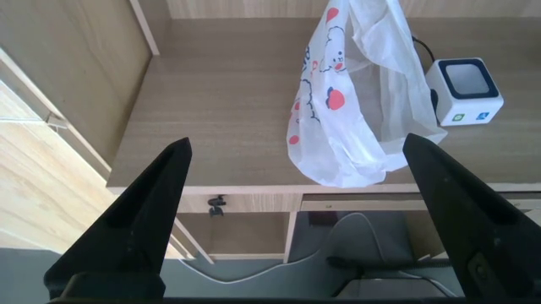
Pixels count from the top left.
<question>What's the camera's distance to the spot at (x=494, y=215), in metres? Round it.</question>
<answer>0.08 metres.</answer>
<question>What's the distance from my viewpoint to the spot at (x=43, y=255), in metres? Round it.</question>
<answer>I'd estimate 1.14 metres.</answer>
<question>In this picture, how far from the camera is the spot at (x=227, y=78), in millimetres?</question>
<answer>About 587 millimetres.</answer>
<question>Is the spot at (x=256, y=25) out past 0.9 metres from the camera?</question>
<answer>no</answer>
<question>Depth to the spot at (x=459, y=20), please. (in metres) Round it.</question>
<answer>I'd estimate 0.72 metres.</answer>
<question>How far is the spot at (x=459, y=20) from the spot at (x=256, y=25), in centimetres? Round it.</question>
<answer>About 52 centimetres.</answer>
